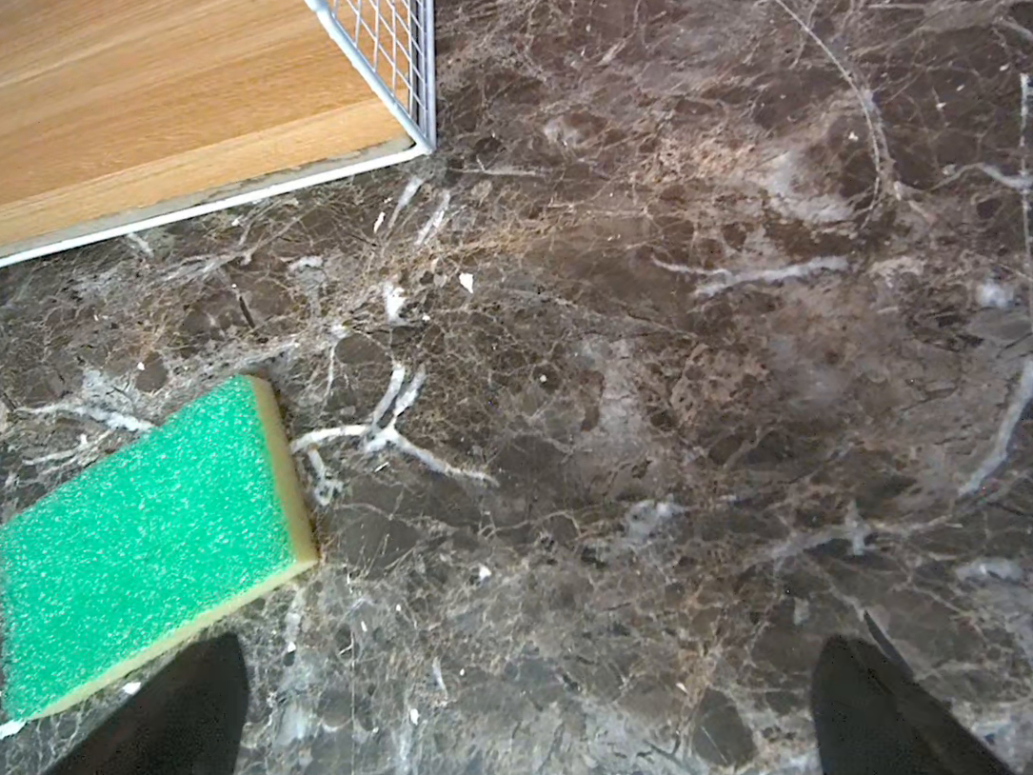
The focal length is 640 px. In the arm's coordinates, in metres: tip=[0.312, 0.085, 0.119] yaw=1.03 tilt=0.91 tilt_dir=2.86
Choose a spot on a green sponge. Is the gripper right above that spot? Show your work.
Green sponge: at (172, 535)
Where the gripper would land: (631, 641)
Error right in the image ~ -0.156 m
Error up in the image ~ 0.030 m
Image right, in the arm's axes = (cos(yaw), sin(yaw)) = (cos(1.03), sin(1.03)) = (0.515, 0.857)
Image up, in the arm's axes = (-sin(yaw), cos(yaw)) = (-0.857, 0.515)
Move = error right * image right + error up * image up = -0.156 * (0.515, 0.857) + 0.030 * (-0.857, 0.515) = (-0.106, -0.118) m
New position = tip + move = (0.312, 0.085) + (-0.106, -0.118) = (0.206, -0.033) m
Distance to move = sqrt((-0.106)**2 + (-0.118)**2) = 0.159 m
Lined up (within 0.02 m)? 0.159 >= 0.02, so no
